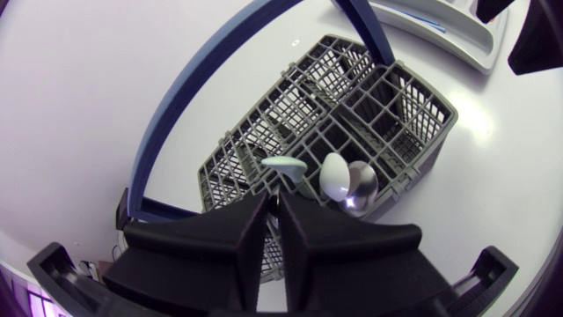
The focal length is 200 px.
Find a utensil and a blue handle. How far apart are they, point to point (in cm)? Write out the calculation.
Utensil: at (335, 174), depth ≈ 9.9 cm
Blue handle: at (262, 10), depth ≈ 7.0 cm
Gap across the image ≈ 8.1 cm
Depth gap = 9.9 - 7.0 = 2.9 cm
Distance = sqrt(gap across the image^2 + depth gap^2) = sqrt(8.1^2 + 2.9^2) = 8.6 cm
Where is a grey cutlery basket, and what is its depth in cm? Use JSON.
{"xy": [348, 106], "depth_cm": 13.7}
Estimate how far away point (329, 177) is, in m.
0.102
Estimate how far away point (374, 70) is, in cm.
12.6
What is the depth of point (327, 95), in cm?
15.5
